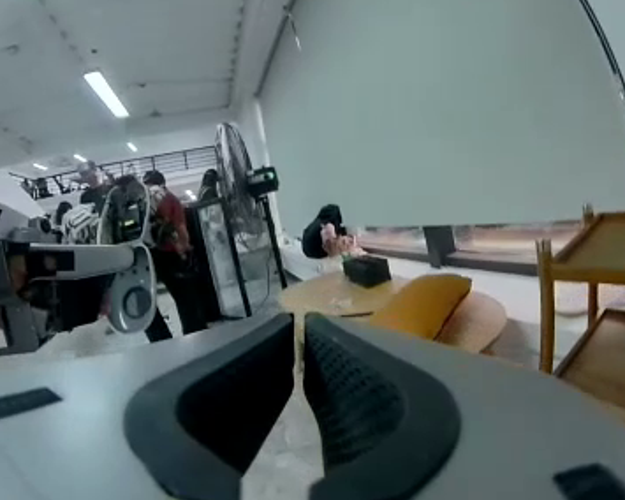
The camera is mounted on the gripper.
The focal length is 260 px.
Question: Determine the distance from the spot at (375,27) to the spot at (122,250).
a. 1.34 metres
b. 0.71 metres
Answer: a

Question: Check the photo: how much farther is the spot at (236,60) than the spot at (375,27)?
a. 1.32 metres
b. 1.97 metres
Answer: a

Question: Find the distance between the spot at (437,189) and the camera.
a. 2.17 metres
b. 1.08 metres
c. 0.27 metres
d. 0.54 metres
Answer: b

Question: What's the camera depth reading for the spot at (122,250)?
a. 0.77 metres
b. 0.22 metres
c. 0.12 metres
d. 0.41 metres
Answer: b

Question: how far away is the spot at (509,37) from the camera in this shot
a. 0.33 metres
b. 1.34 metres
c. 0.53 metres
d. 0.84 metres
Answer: c

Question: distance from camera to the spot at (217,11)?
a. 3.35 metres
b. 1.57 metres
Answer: b

